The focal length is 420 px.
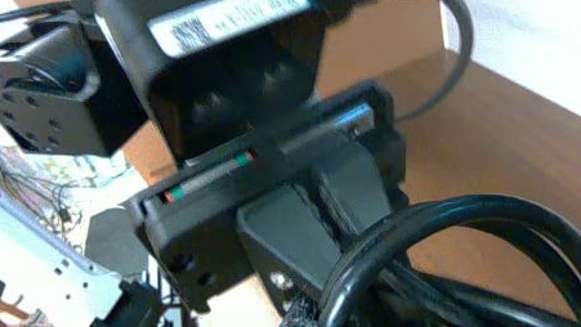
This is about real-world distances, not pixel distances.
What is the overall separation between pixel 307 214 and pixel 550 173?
25.38 inches

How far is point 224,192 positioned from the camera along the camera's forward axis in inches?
5.17

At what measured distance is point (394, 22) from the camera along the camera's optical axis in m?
0.996

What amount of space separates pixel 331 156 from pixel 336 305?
0.061m

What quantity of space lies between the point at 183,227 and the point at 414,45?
1031 mm

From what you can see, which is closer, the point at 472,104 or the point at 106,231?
the point at 472,104

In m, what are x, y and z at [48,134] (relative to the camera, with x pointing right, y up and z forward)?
(-0.122, 0.015, 0.224)

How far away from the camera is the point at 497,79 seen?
88.2cm

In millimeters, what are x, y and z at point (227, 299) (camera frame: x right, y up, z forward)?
(-94, -206, 641)

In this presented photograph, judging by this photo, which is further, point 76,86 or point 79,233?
point 79,233

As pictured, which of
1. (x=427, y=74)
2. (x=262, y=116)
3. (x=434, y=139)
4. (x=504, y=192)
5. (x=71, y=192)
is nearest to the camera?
(x=262, y=116)

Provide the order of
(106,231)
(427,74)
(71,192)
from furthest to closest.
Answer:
(71,192)
(106,231)
(427,74)

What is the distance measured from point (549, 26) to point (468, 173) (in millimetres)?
302

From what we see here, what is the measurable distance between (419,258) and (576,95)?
42.8cm

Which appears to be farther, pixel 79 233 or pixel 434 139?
pixel 79 233

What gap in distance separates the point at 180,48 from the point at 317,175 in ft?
0.211

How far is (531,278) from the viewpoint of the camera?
1.635ft

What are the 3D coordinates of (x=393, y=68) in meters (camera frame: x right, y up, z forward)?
(0.268, 0.244, 1.064)

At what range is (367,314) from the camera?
0.107 metres

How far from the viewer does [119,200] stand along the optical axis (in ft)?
8.855

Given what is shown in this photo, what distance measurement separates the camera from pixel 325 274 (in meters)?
0.114

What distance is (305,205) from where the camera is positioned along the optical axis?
12.5 cm

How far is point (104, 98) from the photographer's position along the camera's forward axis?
0.214 m
